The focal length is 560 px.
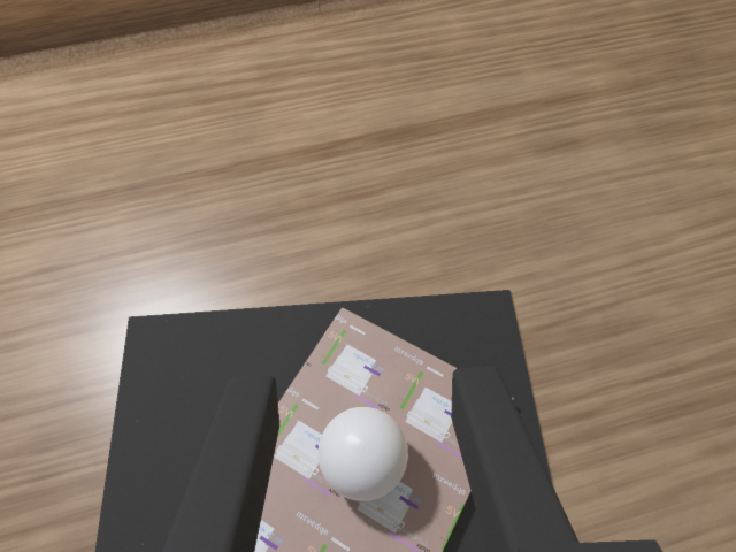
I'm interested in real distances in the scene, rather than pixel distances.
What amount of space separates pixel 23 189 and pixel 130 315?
17.0 centimetres

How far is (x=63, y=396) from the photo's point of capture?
400mm

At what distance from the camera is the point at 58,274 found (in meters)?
0.447

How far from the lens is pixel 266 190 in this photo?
48.4 cm

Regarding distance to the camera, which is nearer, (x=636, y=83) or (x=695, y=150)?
(x=695, y=150)

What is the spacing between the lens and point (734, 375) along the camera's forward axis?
1.315 ft

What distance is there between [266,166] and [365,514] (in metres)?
0.301

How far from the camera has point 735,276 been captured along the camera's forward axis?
1.440 feet

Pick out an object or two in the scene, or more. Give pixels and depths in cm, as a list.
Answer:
- ball (362,453): 31.3 cm
- book (390,386): 38.6 cm

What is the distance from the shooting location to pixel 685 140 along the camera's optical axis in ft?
1.657

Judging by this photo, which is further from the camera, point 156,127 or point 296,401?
point 156,127

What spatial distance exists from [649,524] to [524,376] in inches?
4.63

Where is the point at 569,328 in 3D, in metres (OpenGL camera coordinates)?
(0.152, -0.039, -0.420)

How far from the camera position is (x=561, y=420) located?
38.7 cm

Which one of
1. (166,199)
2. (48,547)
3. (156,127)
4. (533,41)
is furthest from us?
(533,41)

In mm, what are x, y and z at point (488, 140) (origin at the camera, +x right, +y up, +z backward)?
(109, 123, -508)

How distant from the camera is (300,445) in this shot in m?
0.368

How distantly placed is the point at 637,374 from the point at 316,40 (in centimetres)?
43.3
